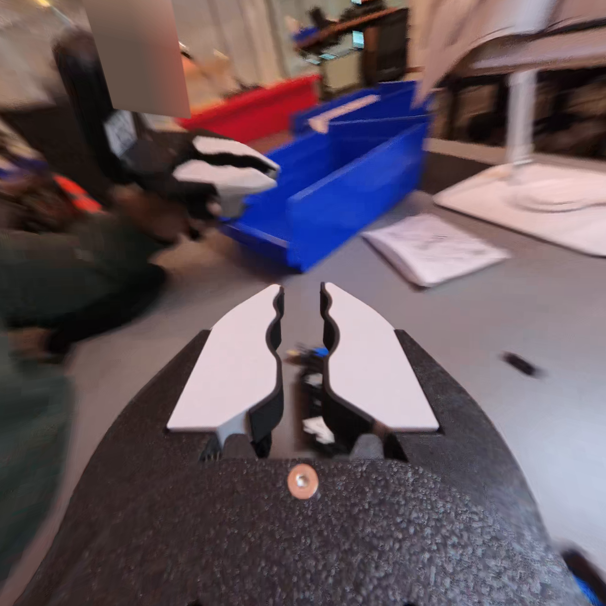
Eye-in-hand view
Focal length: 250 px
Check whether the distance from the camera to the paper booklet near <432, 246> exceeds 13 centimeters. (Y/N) Y
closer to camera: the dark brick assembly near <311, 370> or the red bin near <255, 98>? the dark brick assembly
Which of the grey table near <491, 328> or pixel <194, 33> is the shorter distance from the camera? the grey table near <491, 328>
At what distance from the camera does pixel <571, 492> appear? 13.9 centimeters
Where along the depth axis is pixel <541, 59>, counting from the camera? 23.6 centimeters
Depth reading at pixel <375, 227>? 37.6 centimeters
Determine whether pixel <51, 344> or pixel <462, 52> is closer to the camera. pixel <462, 52>
